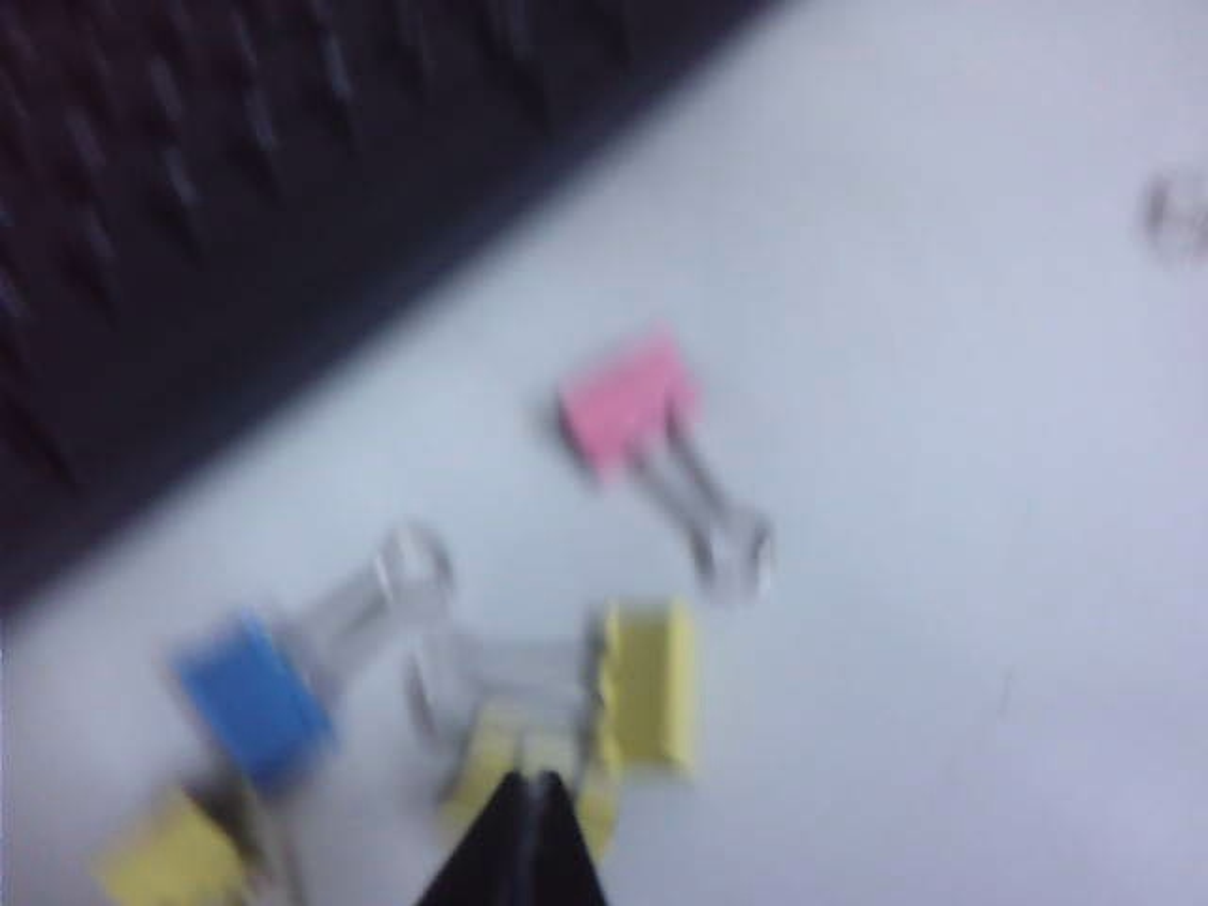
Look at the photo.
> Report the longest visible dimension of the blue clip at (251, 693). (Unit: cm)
2.7
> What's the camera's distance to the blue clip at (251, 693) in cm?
14.7
